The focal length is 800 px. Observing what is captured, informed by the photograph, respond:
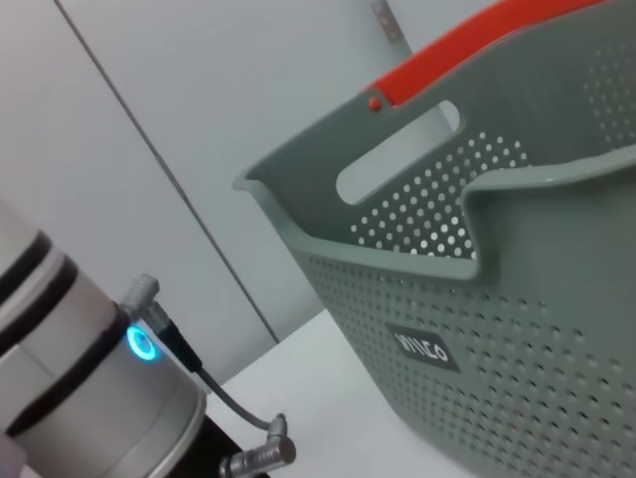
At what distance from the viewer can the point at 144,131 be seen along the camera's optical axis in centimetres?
73.8

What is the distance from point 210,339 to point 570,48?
42.8cm

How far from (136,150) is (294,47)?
18.2cm

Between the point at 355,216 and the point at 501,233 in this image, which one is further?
the point at 355,216

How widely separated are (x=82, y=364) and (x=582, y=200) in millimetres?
189

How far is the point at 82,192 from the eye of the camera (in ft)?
2.371

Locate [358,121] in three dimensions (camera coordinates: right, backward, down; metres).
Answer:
(0.028, -0.539, -0.080)

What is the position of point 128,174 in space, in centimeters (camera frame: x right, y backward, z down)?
(-17.2, -73.6, -5.9)

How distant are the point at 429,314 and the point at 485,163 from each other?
266 mm

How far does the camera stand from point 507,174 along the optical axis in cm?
23.5

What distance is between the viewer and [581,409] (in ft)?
0.952

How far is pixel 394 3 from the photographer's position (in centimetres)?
79.0

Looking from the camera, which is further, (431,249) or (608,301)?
(431,249)

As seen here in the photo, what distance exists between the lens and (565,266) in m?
0.243

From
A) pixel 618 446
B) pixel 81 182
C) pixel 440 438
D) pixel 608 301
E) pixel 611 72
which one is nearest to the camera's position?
pixel 608 301

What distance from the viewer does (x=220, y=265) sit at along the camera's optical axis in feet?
2.540

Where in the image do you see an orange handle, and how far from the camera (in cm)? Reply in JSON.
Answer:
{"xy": [548, 13], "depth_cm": 54.0}

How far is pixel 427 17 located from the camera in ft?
2.507
